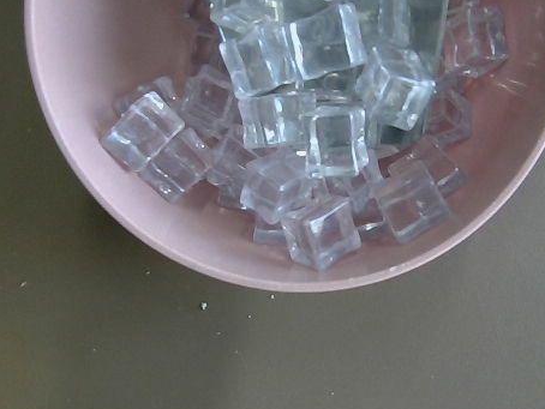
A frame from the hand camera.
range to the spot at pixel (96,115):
0.235 metres.
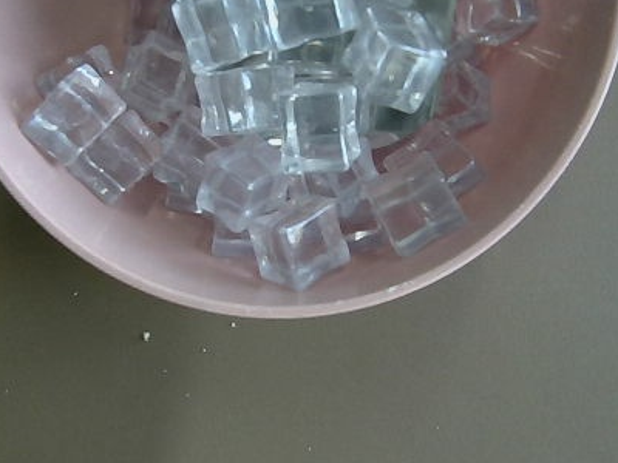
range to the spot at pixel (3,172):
0.200 metres.
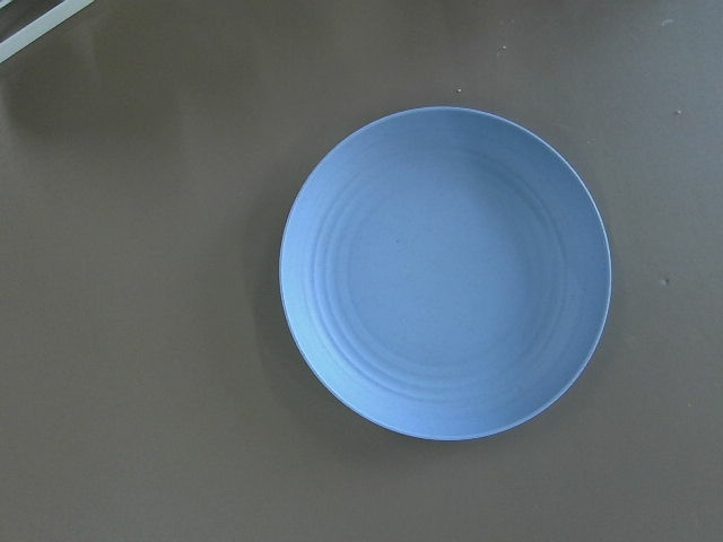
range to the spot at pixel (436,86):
0.390 metres.
